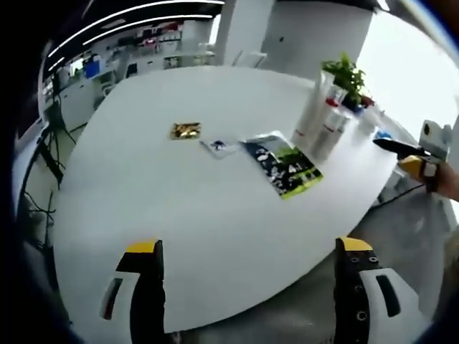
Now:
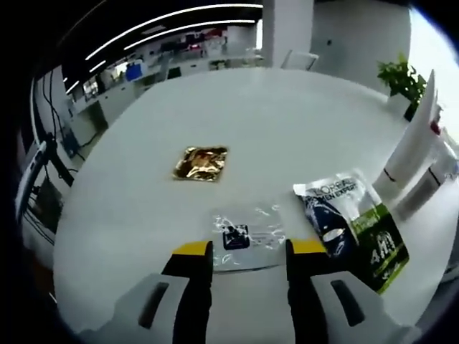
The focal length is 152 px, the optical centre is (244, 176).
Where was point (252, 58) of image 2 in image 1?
[204, 54]
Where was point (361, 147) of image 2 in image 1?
[285, 121]
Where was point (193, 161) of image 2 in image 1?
[180, 130]
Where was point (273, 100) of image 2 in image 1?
[225, 94]
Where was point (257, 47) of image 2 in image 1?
[210, 42]
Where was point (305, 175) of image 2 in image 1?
[249, 134]
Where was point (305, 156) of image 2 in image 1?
[245, 125]
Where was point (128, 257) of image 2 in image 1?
[149, 184]
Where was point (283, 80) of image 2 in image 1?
[233, 78]
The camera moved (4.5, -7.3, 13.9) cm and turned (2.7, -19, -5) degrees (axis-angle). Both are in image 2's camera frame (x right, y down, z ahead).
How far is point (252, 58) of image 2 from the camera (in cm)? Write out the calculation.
Same point in image 1: (204, 54)
Lens distortion: too large to triangulate
Estimated depth ≈ 173.9 cm
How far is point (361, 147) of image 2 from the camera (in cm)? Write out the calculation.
Same point in image 1: (285, 121)
Lens distortion: too large to triangulate
Estimated depth ≈ 22.2 cm
